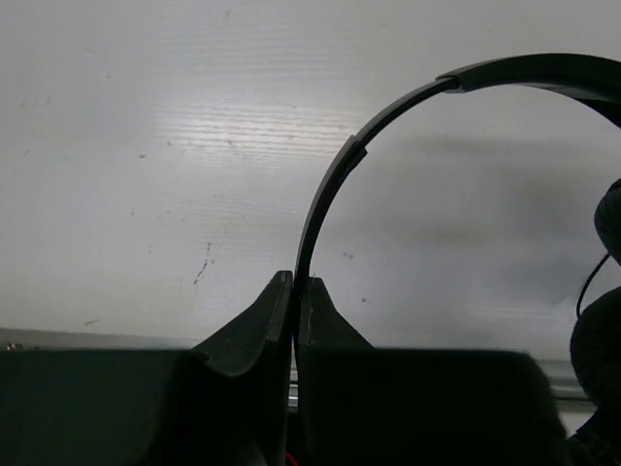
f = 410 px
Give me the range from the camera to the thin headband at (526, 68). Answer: about 10.9 centimetres
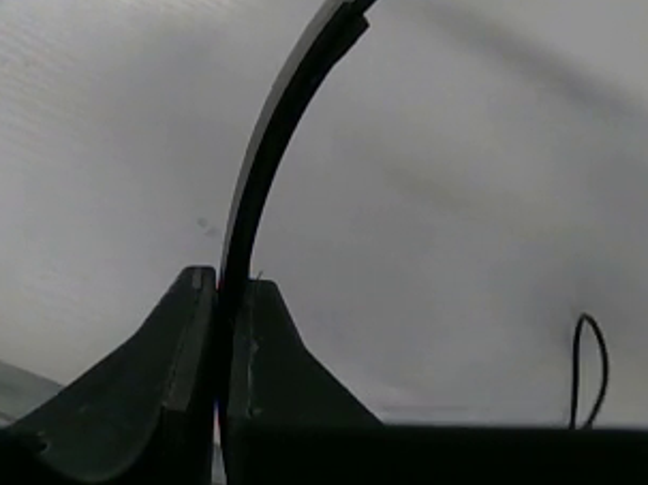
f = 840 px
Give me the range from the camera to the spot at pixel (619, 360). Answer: about 37.7 centimetres
